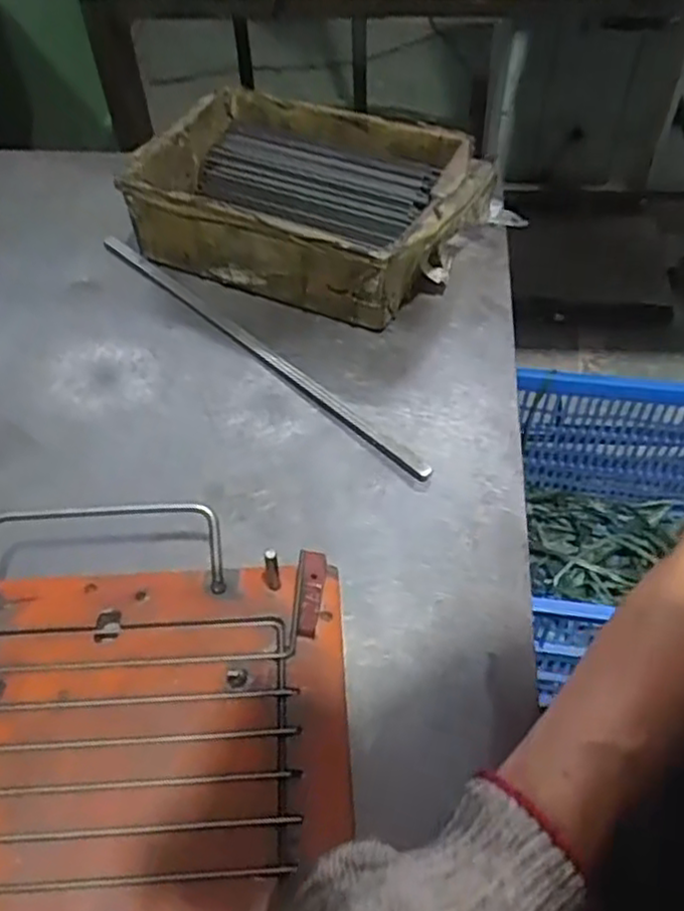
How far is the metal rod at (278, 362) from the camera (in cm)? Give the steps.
Opposite edges: (107, 238), (428, 476)
Real size ≈ 30.1 cm
Size in the image = √((428 - 107)² + (476 - 238)²) = 400 px
Focal length ≈ 730 px
Distance from the camera = focal length × real size / size in the image = 730 × 30.1 / 400 = 54.9 cm
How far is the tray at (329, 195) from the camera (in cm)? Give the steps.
Opposite edges: (141, 146), (446, 241)
Real size ≈ 26.2 cm
Size in the image = √((446 - 141)² + (241 - 146)²) = 319 px
Distance from the camera = focal length × real size / size in the image = 730 × 26.2 / 319 = 60.0 cm
